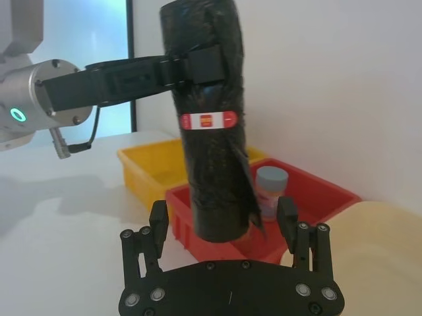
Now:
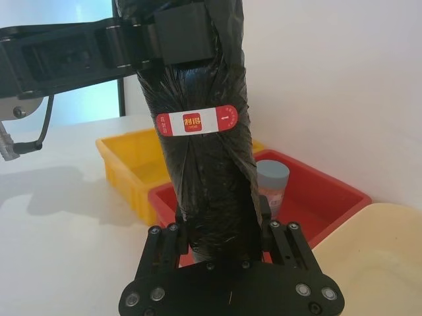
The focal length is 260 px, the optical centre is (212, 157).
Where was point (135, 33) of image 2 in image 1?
[176, 64]
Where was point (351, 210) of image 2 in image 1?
[341, 207]
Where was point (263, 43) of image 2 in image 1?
[262, 65]
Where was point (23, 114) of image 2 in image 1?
[78, 122]
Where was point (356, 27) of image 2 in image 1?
[339, 52]
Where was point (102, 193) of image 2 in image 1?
[122, 197]
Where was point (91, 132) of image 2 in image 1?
[108, 146]
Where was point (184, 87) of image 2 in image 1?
[206, 98]
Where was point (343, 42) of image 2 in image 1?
[329, 64]
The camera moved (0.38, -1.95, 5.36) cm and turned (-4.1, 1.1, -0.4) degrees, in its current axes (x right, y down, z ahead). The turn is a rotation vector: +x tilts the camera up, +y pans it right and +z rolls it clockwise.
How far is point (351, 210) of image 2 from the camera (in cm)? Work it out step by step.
Match in image 1: (341, 207)
Lens distortion: small
Without the rotation = (341, 207) rotated by (4.1, -1.1, 0.4) degrees = (333, 188)
Parallax in y = 188 - 210 = -22 px
Pixels from centre = 188 - 157 = 31 px
Depth = (focal length * move down - pixels from centre * move ahead) / parallax = (260 * (-1.95) - 31 * 5.36) / (-22) = (-507 - 166.16) / (-22) = -673.16 / (-22) = 30.6 cm
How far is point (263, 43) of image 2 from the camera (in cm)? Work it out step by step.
Match in image 1: (262, 65)
Lens distortion: small
Without the rotation = (262, 65) rotated by (4.1, -1.1, 0.4) degrees = (259, 44)
Parallax in x = 259 - 263 = -4 px, too small to triangulate
Depth ~ 42.2 cm
